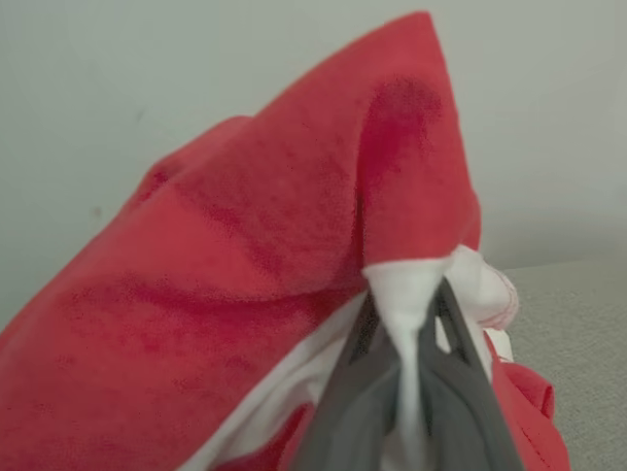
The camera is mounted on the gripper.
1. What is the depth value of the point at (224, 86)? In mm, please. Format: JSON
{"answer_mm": 428}
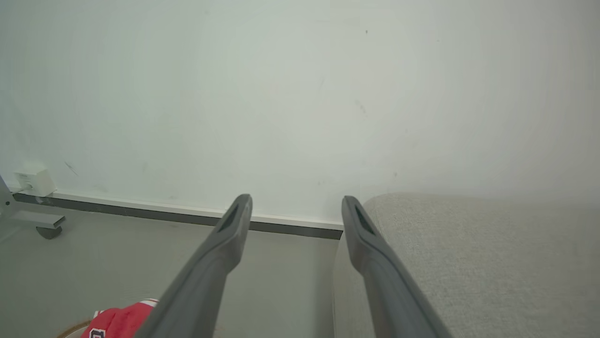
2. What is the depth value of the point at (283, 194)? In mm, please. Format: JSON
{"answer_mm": 715}
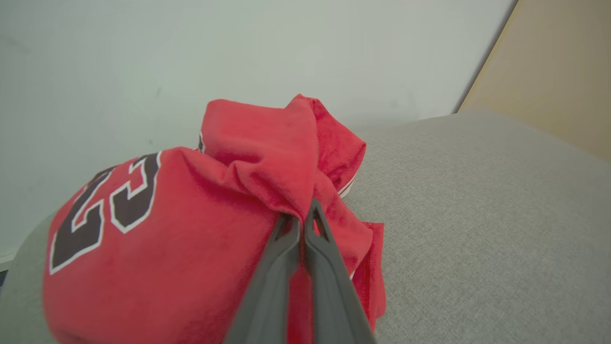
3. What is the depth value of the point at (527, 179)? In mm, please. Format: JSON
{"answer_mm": 280}
